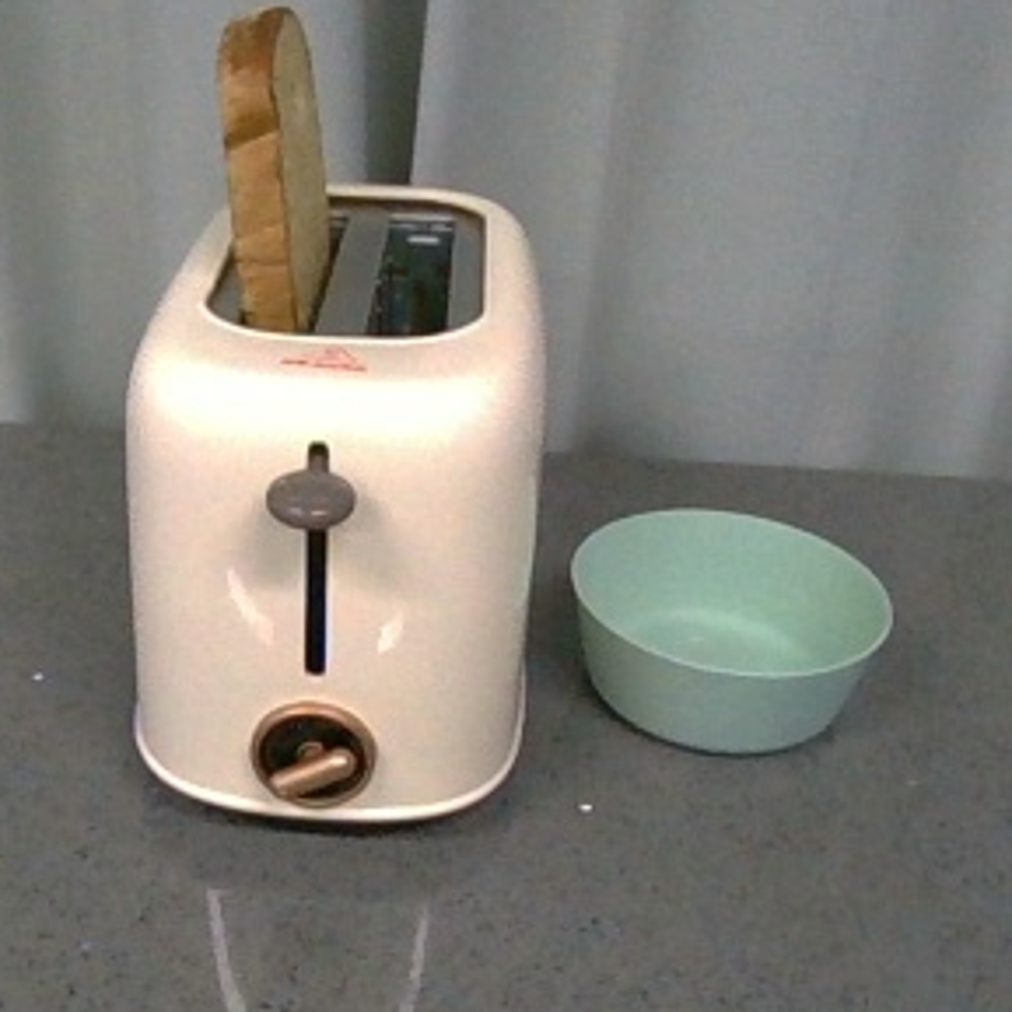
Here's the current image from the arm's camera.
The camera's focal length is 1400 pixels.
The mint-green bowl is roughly 0.113 meters across.
